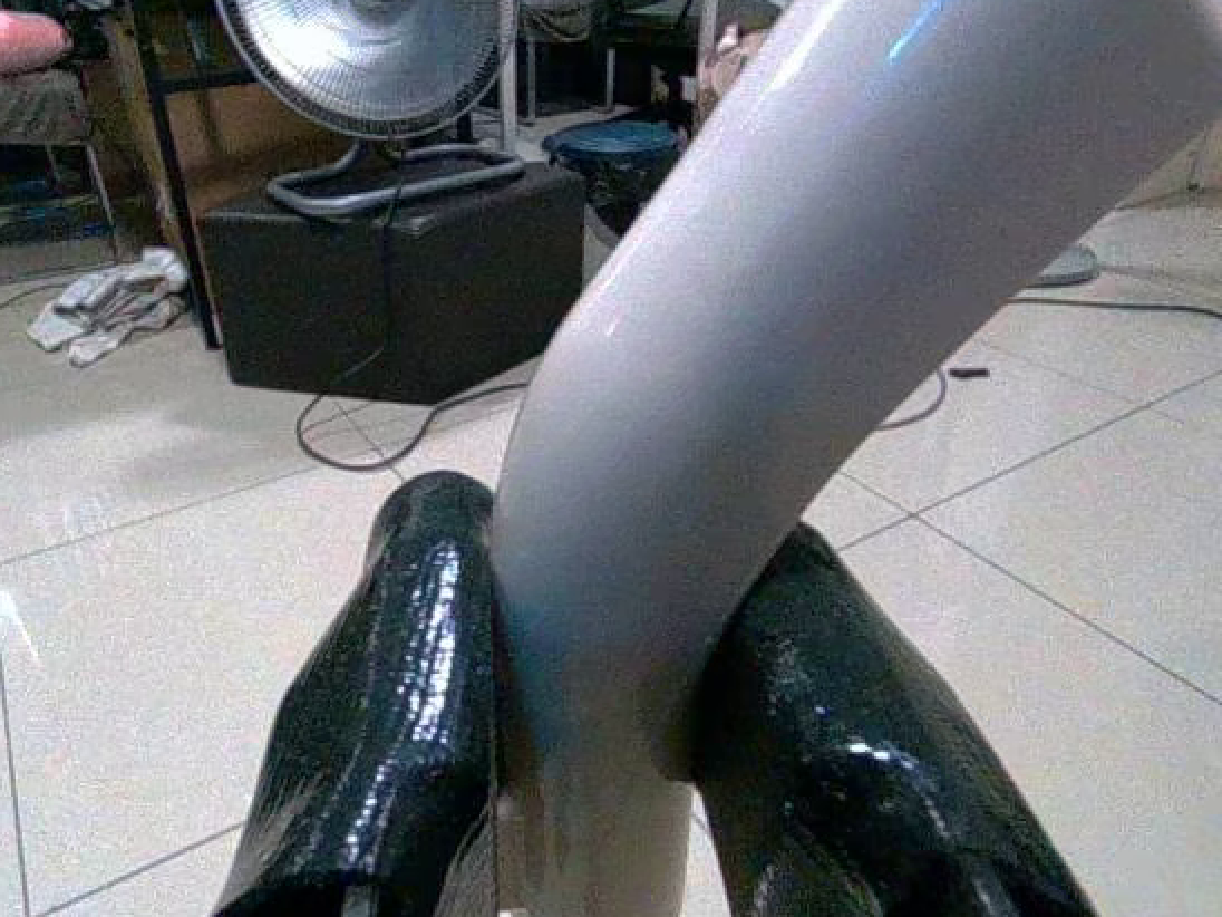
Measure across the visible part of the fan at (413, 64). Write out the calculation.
Real size ≈ 37.3 cm
Edges: (252, 70), (503, 61)
Size in the image = √((503 - 252)² + (70 - 61)²) = 251 px
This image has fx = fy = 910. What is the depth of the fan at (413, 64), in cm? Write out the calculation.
Distance = focal length · real size / size in the image = 910 · 37.3 / 251 = 135.2 cm
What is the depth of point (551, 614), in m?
0.068
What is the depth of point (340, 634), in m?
0.065
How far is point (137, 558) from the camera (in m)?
1.111
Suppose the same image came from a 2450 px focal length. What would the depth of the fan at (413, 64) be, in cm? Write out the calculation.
Distance = focal length · real size / size in the image = 2450 · 37.3 / 251 = 364.1 cm
